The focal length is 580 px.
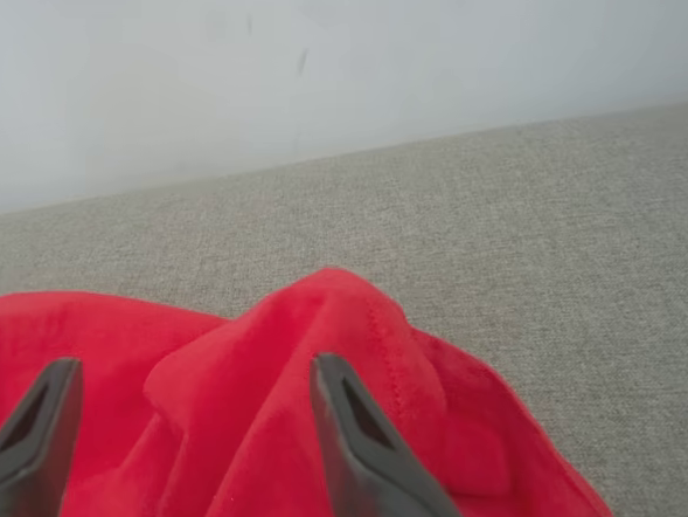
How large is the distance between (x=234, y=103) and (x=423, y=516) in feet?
1.35

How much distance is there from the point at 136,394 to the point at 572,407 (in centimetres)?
13.3

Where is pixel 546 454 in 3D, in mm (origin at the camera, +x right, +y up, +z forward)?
(47, -47, 144)

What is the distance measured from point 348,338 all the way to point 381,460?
61 mm

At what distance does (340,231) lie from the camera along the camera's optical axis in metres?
0.26

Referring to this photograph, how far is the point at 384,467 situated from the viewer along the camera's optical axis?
3.20 inches

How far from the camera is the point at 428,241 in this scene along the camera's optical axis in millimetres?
248

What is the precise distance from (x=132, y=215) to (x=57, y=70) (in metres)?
0.19

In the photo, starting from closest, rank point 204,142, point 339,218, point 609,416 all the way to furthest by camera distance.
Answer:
point 609,416, point 339,218, point 204,142

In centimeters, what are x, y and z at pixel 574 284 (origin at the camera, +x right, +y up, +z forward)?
(7.8, -1.0, 22.0)

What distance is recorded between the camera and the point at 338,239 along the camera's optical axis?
25.7cm

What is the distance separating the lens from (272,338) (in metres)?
0.15

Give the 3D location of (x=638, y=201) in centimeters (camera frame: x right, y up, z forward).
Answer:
(11.2, 2.1, 25.3)

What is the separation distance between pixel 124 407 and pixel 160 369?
0.04m

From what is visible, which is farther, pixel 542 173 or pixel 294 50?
pixel 294 50

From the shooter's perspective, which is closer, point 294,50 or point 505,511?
point 505,511

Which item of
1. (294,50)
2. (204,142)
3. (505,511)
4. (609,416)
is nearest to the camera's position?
(505,511)

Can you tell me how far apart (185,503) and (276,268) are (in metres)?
0.13

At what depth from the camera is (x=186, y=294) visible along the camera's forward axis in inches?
9.41

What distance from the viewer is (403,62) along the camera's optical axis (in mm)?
434

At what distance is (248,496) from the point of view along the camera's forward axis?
117mm

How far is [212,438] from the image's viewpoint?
5.17 inches

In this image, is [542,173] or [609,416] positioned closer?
[609,416]
